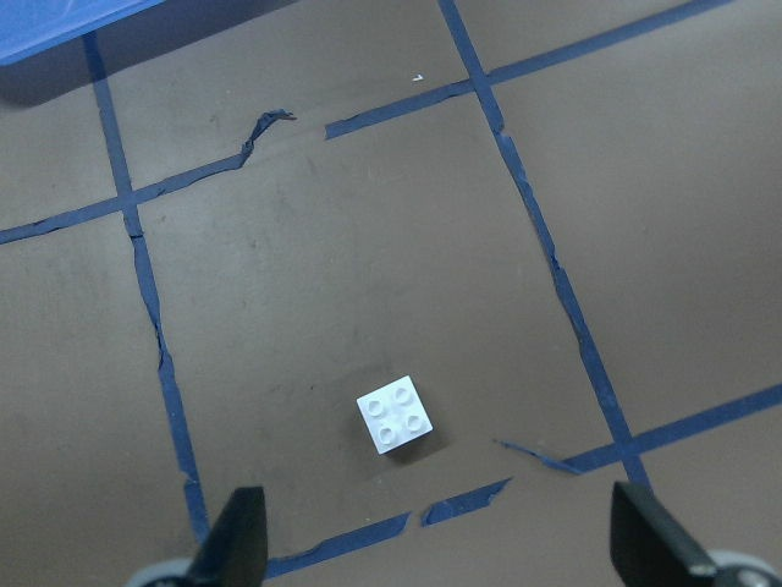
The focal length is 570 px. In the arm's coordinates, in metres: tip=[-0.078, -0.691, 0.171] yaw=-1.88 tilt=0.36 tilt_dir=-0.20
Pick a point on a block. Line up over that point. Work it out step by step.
Block: at (392, 410)
Going straight down, the gripper lands at: (430, 468)
Gap right in the picture ≈ -0.019 m
Gap up in the picture ≈ 0.031 m
Picture right, in the arm's axes = (cos(yaw), sin(yaw)) = (cos(-1.88), sin(-1.88)) = (-0.304, -0.953)
Picture up, in the arm's axes = (-sin(yaw), cos(yaw)) = (0.953, -0.304)
Move = gap right × picture right + gap up × picture up = -0.019 × (-0.304, -0.953) + 0.031 × (0.953, -0.304) = (0.035, 0.009) m
Goal = tip + move = (-0.078, -0.691) + (0.035, 0.009) = (-0.043, -0.682) m
Distance to move = √(0.035² + 0.009²) = 0.036 m
Lined up already (within 0.02 m)? 0.036 ≥ 0.02, so no
